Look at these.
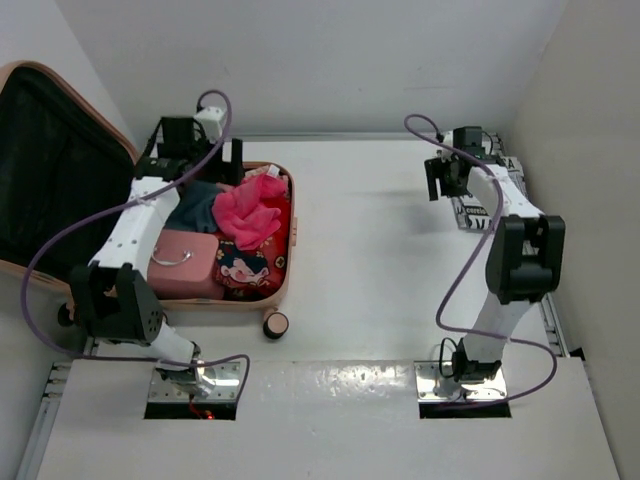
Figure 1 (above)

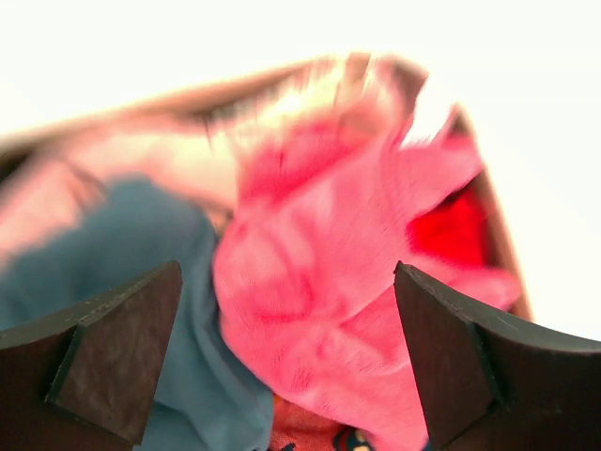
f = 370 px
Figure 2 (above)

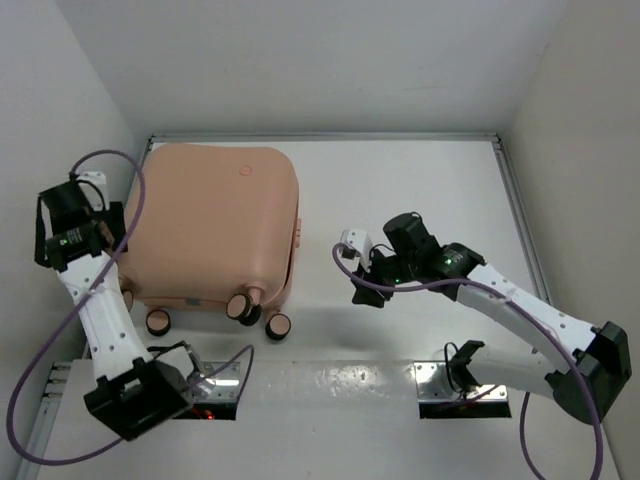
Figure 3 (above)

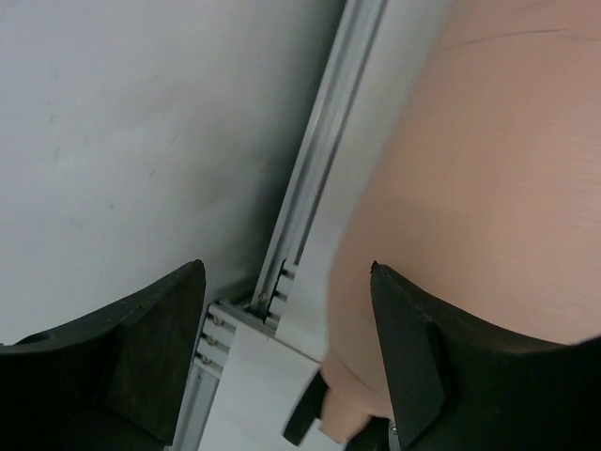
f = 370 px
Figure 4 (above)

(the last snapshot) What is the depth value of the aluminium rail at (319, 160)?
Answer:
39.1 cm
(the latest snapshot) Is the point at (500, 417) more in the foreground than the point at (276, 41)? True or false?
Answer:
True
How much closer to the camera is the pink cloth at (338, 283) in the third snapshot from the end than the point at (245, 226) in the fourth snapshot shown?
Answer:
25.2 cm
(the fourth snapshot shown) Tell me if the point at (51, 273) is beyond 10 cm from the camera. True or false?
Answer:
True
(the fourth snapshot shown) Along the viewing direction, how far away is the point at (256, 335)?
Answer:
43.7 cm
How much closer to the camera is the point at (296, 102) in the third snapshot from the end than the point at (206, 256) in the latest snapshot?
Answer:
17.2 cm
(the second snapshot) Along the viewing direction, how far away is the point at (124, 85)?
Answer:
36.3 cm
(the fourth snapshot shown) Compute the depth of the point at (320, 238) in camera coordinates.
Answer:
40.0 cm
